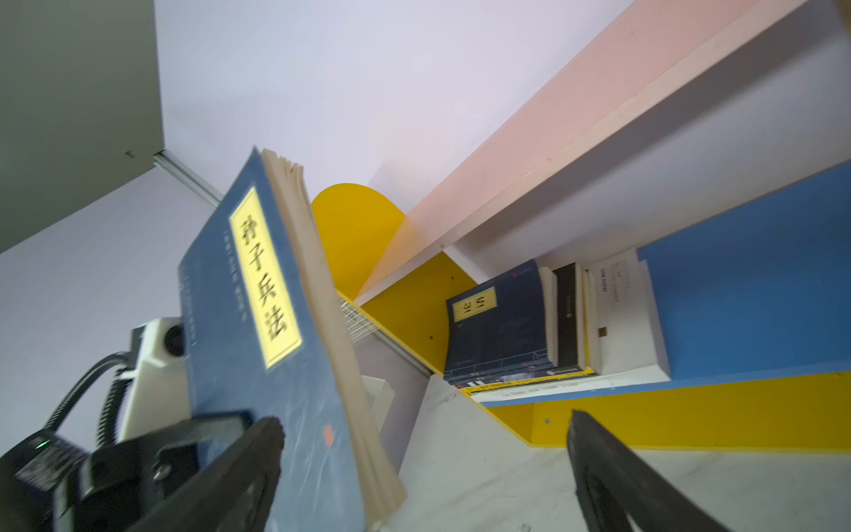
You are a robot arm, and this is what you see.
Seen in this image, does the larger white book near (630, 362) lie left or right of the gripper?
right
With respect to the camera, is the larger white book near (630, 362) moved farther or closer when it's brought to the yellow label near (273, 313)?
closer
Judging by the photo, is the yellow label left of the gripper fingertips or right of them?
left
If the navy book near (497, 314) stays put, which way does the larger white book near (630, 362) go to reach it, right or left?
left
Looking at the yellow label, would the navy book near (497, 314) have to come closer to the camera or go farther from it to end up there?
closer
